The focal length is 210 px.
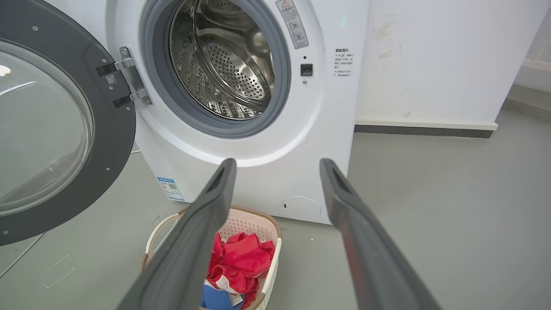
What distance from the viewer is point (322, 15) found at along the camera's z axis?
1.081 ft

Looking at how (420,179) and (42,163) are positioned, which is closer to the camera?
(42,163)

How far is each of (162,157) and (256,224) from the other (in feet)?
1.144

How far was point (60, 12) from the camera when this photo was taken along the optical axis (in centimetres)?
37.6

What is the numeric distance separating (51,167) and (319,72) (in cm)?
57.2

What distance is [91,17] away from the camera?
1.421 ft

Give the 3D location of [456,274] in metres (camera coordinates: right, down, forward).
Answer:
(0.471, 0.310, 0.521)

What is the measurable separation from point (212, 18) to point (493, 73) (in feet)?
3.554

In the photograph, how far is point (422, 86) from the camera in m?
0.881

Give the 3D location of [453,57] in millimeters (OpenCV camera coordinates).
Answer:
(698, -369, 792)

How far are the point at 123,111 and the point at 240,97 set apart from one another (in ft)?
1.486

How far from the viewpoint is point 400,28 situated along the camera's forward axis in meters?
0.784

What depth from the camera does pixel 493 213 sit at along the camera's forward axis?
0.635 meters

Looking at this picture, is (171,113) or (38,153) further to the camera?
(171,113)

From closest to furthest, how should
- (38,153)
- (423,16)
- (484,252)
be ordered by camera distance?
1. (38,153)
2. (484,252)
3. (423,16)

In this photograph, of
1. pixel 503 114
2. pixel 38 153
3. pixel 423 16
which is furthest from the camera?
pixel 503 114

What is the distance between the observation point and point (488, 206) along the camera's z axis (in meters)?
0.658

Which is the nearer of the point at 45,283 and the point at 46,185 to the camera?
the point at 46,185

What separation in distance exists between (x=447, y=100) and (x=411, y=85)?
0.550ft

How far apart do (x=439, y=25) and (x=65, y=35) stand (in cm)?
109.0

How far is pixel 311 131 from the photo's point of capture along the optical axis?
0.458 metres

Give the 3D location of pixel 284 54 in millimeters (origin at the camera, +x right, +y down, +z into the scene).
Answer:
(23, -186, 396)

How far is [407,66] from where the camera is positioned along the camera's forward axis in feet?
2.804
